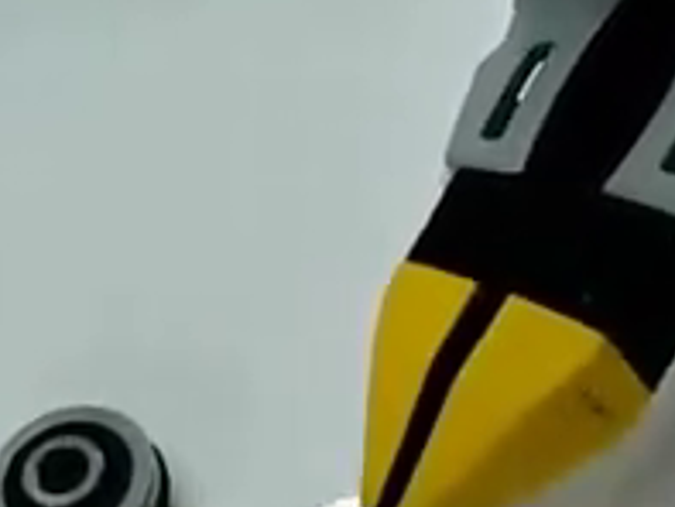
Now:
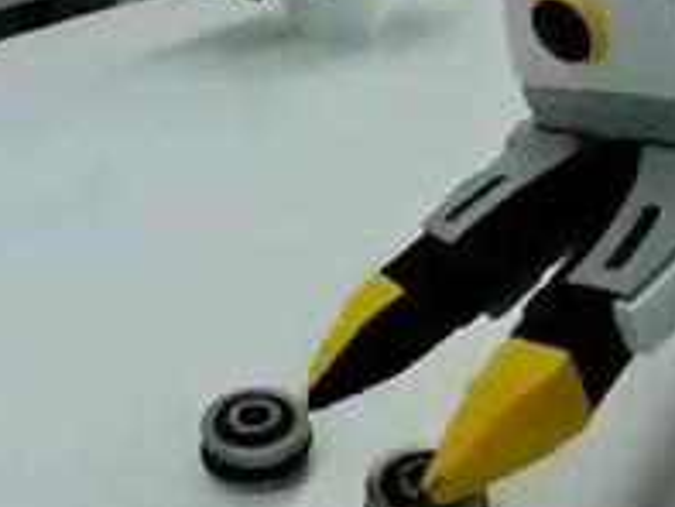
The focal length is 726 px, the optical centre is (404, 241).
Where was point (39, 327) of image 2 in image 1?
out of view
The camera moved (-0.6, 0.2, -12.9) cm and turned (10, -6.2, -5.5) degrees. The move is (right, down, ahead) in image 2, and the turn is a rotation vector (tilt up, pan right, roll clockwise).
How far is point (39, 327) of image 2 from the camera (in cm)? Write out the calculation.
In image 1: out of view, so can't triangulate
Estimated depth ≈ 34.8 cm
